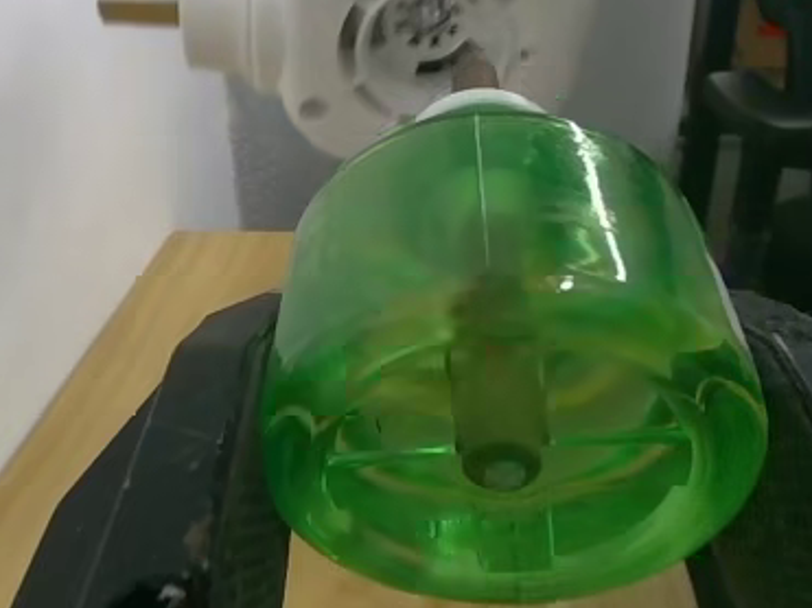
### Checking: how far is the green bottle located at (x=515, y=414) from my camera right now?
70 mm

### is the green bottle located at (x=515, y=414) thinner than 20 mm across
No

